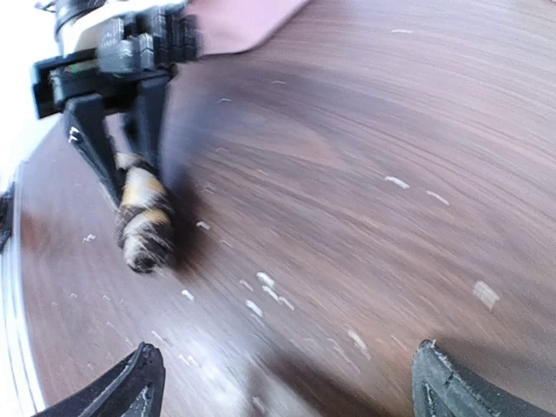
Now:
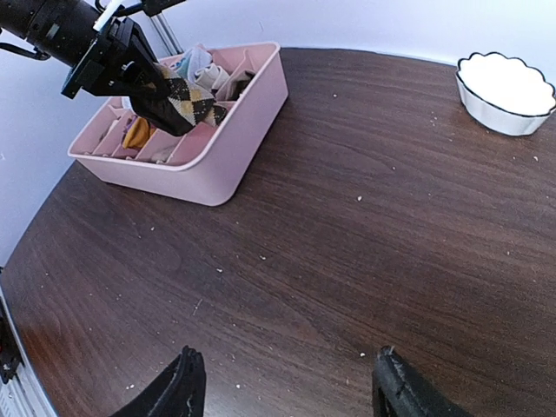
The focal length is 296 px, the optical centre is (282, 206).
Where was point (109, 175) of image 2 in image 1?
hidden
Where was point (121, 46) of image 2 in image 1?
moved
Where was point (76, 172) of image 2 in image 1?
hidden
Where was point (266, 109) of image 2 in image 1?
out of view
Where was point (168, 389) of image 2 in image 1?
on the gripper
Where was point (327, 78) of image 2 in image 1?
out of view
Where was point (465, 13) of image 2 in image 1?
out of view
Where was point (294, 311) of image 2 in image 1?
[298, 128]
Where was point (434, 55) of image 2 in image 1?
out of view
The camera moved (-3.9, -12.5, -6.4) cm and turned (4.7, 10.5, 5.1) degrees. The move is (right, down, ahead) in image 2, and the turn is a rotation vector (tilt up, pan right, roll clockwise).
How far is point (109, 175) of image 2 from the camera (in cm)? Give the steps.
Match in image 1: hidden, so can't triangulate
Depth by eye ≈ 39.4 cm
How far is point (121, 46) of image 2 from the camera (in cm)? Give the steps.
Match in image 1: it moved, so can't triangulate
Depth by eye ≈ 19.1 cm
